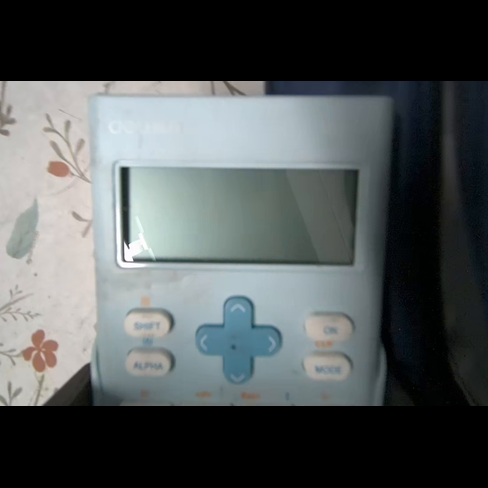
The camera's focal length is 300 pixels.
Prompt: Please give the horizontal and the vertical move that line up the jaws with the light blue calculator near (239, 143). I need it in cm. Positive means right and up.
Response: 0.1, 6.7

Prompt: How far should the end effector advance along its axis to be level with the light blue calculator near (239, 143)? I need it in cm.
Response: 1.4

